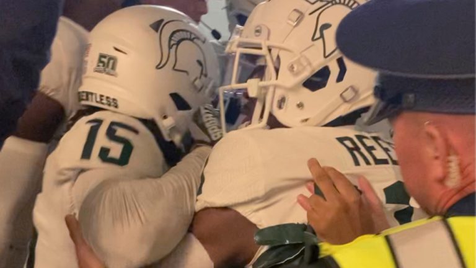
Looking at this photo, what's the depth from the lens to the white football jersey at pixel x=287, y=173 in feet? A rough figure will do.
By my estimate, the white football jersey at pixel x=287, y=173 is 6 feet from the camera.
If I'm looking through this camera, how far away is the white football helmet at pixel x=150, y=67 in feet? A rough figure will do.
The distance between the lens and the white football helmet at pixel x=150, y=67 is 7 feet.
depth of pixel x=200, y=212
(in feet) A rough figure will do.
The depth of pixel x=200, y=212 is 6 feet.
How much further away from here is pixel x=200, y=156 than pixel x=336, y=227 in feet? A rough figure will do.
From the viewpoint, pixel x=200, y=156 is farther than pixel x=336, y=227 by approximately 1 foot.
